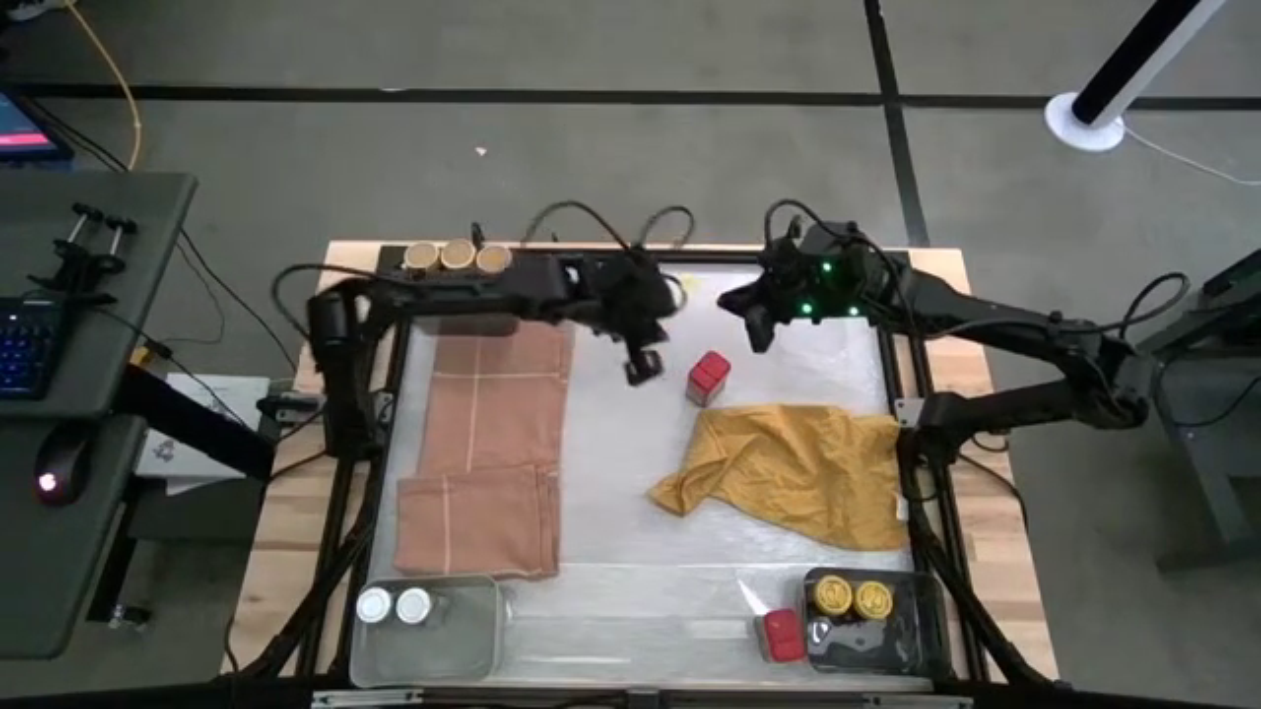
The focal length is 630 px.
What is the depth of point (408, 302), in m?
0.688
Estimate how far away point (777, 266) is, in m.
0.775
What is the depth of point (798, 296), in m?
0.810
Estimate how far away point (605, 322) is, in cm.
83.9
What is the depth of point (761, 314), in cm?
78.9
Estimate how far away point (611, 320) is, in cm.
84.2
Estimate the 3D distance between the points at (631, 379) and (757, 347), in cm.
18.0
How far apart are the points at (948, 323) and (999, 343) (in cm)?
5.7
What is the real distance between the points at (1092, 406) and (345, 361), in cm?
83.2
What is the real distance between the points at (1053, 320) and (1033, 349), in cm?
3.8
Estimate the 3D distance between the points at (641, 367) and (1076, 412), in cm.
51.9
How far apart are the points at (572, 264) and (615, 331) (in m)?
0.116
